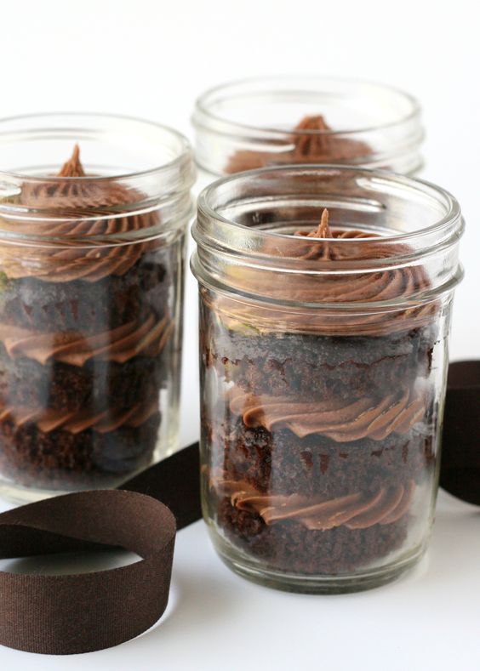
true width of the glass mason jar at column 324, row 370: 6.4 cm
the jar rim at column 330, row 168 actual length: 7.1 cm
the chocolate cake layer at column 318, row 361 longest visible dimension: 5.8 cm
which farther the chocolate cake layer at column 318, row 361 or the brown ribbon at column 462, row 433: the brown ribbon
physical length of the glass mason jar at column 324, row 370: 11.2 cm
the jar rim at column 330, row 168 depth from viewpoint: 54.0 cm
